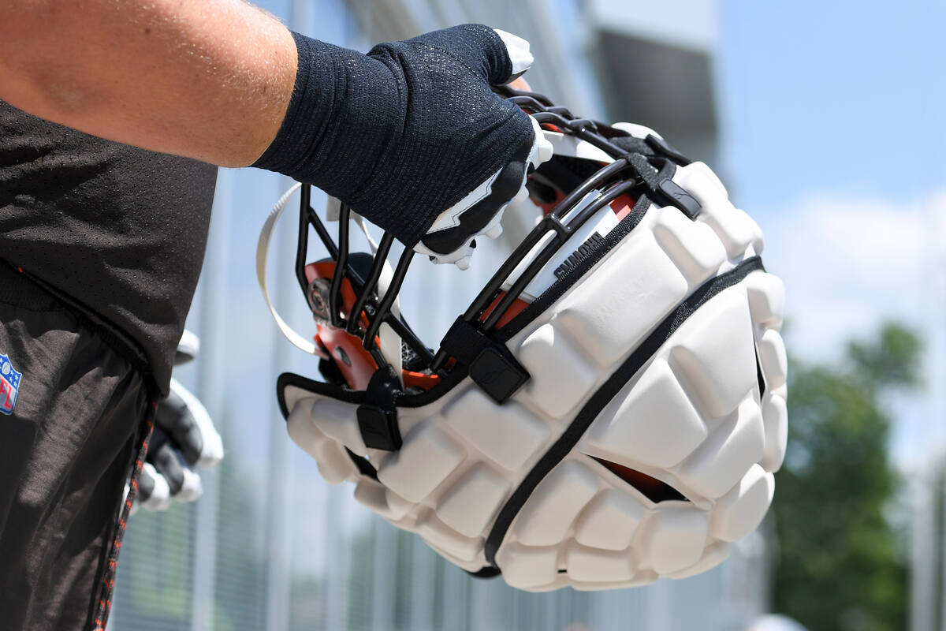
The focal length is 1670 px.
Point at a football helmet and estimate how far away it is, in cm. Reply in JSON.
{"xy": [560, 375], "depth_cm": 103.2}
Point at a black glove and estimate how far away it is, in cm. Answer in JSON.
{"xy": [412, 132], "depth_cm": 93.2}
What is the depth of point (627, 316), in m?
1.034
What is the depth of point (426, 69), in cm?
95.1
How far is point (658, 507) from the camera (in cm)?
109.8
